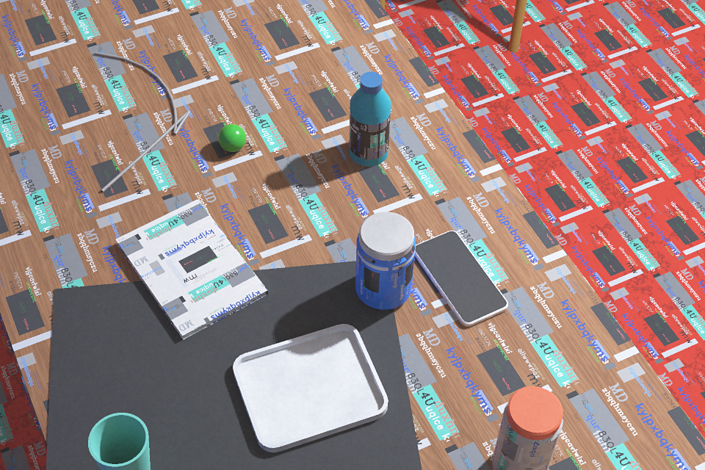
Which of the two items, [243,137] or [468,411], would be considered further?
[243,137]

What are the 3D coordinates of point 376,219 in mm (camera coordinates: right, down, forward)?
(30, -20, 1400)

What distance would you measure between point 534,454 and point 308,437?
271 millimetres

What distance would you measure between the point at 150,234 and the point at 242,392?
279 millimetres

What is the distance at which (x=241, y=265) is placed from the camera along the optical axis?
1491 millimetres

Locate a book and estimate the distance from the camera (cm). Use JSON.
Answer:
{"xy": [191, 269], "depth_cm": 148.7}

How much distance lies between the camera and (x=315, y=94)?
5.587 feet

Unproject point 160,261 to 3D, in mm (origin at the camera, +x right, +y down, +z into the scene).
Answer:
(-254, 34, 1494)

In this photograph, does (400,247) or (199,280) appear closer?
(400,247)

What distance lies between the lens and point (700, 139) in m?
2.915

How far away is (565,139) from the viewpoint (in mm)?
2911

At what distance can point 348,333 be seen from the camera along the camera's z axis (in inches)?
56.56

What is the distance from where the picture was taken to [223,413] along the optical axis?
4.488 feet

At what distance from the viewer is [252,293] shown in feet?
4.804

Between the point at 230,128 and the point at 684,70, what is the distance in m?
1.841

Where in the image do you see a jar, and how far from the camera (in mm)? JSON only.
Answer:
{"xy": [385, 261], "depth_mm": 1380}

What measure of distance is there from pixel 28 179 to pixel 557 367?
0.775 m

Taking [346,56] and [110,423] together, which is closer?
[110,423]

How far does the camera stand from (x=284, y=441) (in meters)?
1.333
